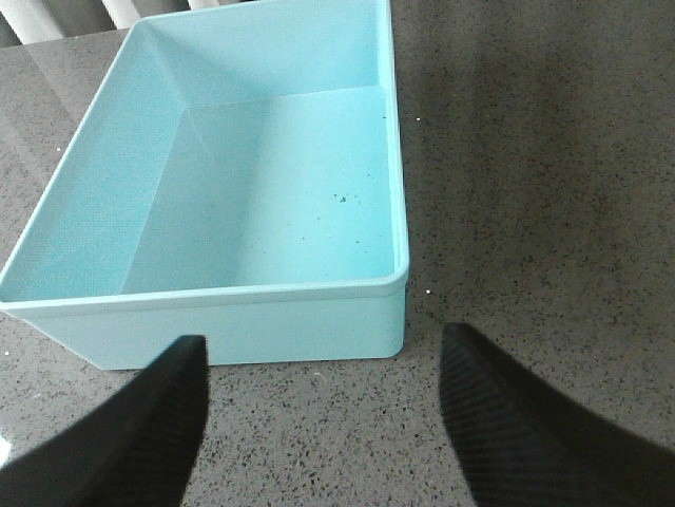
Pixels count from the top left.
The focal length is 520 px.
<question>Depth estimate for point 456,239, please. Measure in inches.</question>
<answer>15.5 inches</answer>
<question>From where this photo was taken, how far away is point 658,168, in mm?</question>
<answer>404 millimetres</answer>
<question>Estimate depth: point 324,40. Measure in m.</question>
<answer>0.497 metres</answer>
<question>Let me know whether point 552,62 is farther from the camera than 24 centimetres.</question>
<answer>yep</answer>
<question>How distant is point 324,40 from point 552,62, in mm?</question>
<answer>222 millimetres</answer>
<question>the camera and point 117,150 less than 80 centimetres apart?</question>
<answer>yep</answer>
